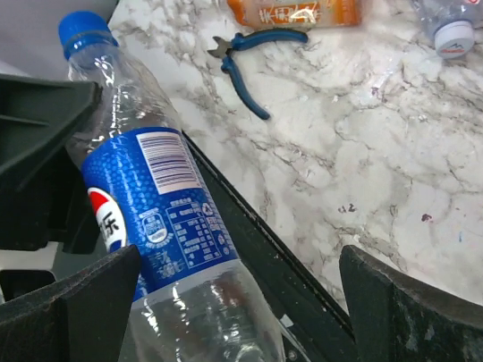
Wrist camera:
**Using screen coordinates where y increases downward, is the dy needed to move a cursor from the blue cap @ [75, 23] to the bottle @ [205, 327] positive or negative?
a: positive
b: negative**
a: positive

**Scanning upward from the bottom edge of the image, which of the bottle @ [205, 327] or the blue cap @ [75, 23] do you hit first?
a: the blue cap
b: the bottle**
b: the bottle

**To shift a digital zoom from framing the blue cap @ [75, 23] to framing the bottle @ [205, 327], which horizontal direction must the view pan in the image, right or left?
a: left
b: right**
b: right

**A vertical partition drawn in the image halfway between the blue cap @ [75, 23] and the bottle @ [205, 327] splits the picture in two. Which part holds the bottle @ [205, 327]: right or left?
a: left
b: right**
b: right

